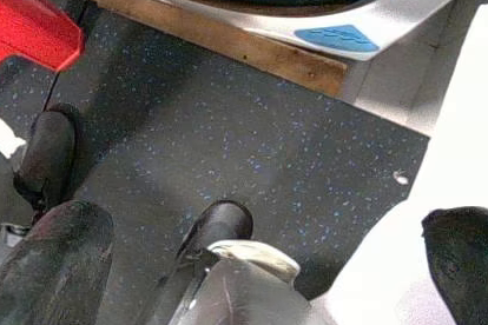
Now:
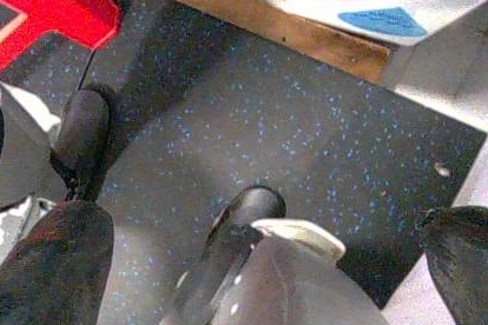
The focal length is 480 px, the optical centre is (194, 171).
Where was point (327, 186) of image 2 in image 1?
[291, 198]
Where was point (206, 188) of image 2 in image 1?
[175, 205]
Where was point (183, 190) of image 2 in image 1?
[151, 207]
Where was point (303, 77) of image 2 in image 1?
[265, 93]
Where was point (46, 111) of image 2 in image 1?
[11, 134]
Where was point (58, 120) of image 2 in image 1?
[23, 142]
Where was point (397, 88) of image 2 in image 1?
[355, 101]
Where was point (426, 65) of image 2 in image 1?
[382, 79]
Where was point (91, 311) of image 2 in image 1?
on the gripper
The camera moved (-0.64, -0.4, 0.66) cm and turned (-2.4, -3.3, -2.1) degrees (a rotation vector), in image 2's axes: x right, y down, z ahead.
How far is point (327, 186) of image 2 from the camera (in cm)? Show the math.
In image 1: (291, 198)
Lens distortion: small
With the camera's turn undone = (291, 198) rotated by (2.4, 3.3, 2.1) degrees = (319, 182)
Disparity in x = 319 - 327 = -8 px, too small to triangulate
Estimated depth ≈ 59.7 cm
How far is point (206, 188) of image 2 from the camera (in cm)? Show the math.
In image 1: (175, 205)
Lens distortion: small
With the camera's turn undone = (175, 205) rotated by (2.4, 3.3, 2.1) degrees = (202, 185)
Disparity in x = 202 - 206 = -4 px, too small to triangulate
Estimated depth ≈ 61.7 cm
